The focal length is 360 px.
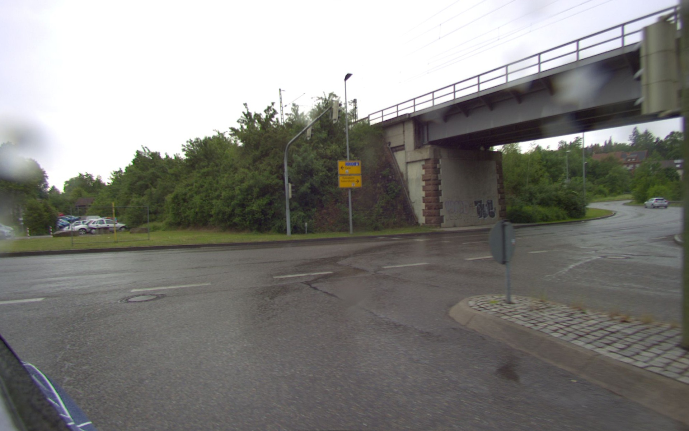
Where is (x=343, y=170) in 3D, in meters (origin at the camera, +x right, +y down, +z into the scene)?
(0.26, -2.79, 23.55)

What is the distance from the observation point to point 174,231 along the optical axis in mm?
29871

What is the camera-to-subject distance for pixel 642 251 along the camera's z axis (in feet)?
36.1

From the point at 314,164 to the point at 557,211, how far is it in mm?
24203

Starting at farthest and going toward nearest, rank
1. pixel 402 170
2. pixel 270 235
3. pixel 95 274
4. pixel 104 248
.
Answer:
1. pixel 402 170
2. pixel 270 235
3. pixel 104 248
4. pixel 95 274

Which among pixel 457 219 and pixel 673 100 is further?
pixel 457 219

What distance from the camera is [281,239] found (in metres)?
21.8

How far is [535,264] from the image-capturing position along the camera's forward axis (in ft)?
31.2

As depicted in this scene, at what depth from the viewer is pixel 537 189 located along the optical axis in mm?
36471

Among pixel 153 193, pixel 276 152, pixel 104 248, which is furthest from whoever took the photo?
pixel 153 193

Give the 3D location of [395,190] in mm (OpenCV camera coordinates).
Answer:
(4481, -1855, 28677)

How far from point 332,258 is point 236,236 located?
13.4 metres

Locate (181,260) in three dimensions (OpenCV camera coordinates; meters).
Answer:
(-5.89, 1.69, 13.33)

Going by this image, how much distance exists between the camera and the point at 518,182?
39378mm

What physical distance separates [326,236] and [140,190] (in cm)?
2873

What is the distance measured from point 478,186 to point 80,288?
2833 centimetres

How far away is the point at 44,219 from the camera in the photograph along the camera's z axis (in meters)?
56.8

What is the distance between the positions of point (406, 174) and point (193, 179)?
18713mm

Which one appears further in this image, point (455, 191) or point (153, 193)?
point (153, 193)

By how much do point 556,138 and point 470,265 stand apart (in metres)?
23.0

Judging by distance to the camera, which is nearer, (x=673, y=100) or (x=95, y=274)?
(x=673, y=100)

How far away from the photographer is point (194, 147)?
3462 centimetres

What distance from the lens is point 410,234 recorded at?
2446cm
